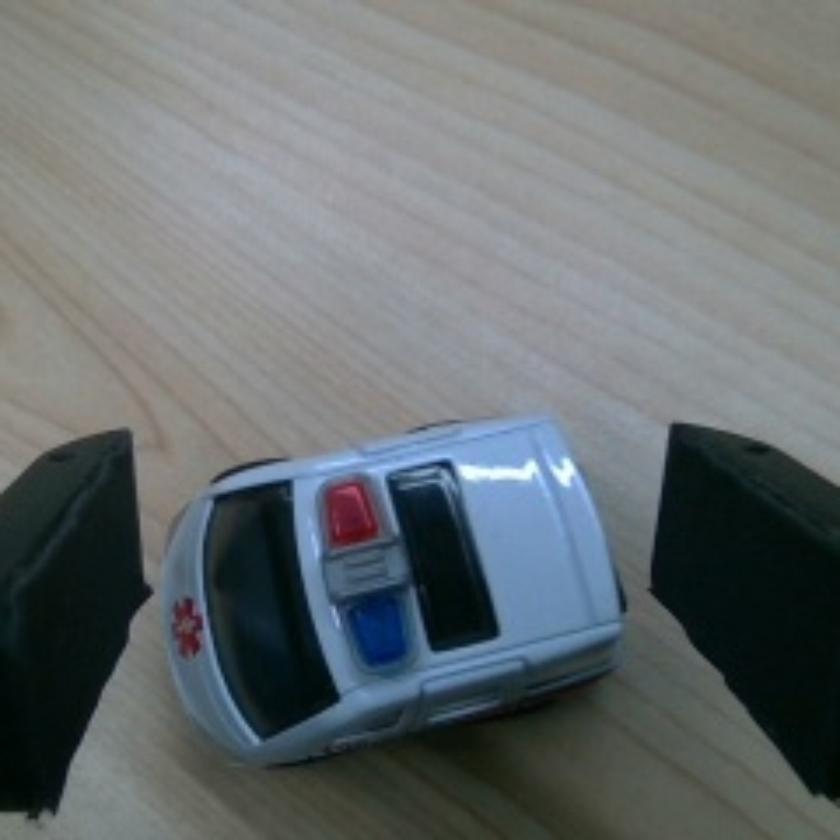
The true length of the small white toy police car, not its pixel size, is 56 mm.
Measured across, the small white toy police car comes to 37 mm.
